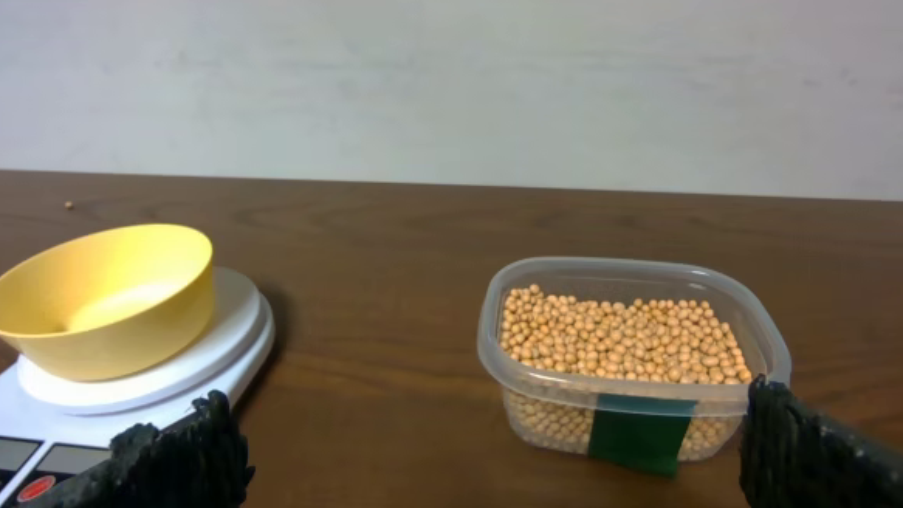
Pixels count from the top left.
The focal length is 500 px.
Question: Are the gripper's fingertips right or left of the pale yellow bowl @ <101, 305> from this viewpoint?
[A] left
[B] right
Answer: [B]

Question: Tell me if the scale @ <56, 415> is up or down from the pale yellow bowl @ <101, 305> in this photo.
[A] down
[B] up
Answer: [A]

Question: Judging by the picture, is the scale @ <56, 415> right of the gripper or left of it?
[A] left
[B] right
Answer: [A]

